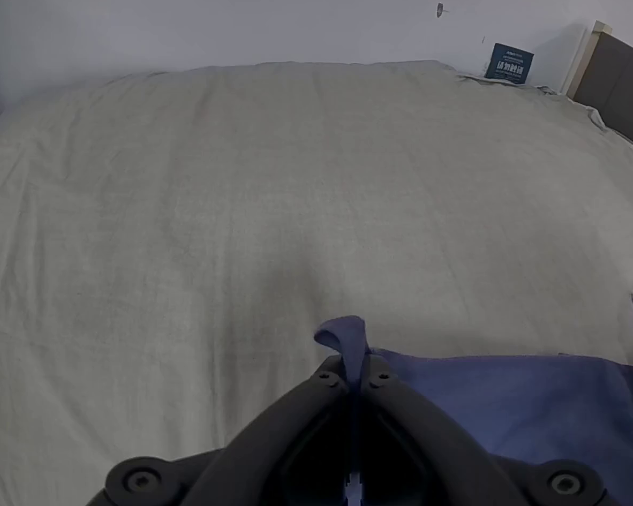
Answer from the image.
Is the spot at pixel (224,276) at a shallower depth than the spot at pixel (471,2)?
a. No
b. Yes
b

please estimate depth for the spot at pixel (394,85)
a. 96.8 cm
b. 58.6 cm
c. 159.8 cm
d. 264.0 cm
b

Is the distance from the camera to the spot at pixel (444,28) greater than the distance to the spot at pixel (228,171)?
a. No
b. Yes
b

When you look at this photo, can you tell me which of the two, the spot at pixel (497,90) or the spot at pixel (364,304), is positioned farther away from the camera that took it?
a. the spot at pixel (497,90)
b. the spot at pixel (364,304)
a

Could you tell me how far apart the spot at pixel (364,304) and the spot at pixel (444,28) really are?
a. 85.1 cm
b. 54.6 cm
a

